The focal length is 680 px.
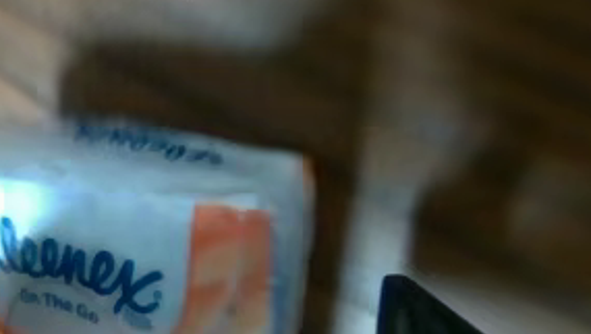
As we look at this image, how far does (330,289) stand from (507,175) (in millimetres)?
32

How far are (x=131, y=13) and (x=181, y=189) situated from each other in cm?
3.5

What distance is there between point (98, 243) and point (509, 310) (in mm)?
60

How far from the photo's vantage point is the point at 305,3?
9.8 cm

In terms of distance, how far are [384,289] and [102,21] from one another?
0.197 feet

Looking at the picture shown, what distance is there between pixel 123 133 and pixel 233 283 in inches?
1.32

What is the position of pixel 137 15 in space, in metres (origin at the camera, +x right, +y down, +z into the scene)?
(-0.025, -0.024, 0.105)

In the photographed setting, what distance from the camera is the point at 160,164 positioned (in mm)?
96

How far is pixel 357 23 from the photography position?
0.320 ft

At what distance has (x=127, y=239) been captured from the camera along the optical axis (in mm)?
86

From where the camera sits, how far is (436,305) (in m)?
0.083

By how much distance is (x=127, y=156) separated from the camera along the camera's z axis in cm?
9.9

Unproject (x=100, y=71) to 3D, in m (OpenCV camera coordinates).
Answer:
(-0.033, -0.016, 0.110)

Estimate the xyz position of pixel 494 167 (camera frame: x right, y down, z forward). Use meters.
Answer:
(0.027, 0.000, 0.100)

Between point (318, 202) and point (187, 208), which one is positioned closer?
point (187, 208)

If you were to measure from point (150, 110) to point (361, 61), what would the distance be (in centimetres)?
3.6

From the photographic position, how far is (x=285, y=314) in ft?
0.342

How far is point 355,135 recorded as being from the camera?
103 millimetres

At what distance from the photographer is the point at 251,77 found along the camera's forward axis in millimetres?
104
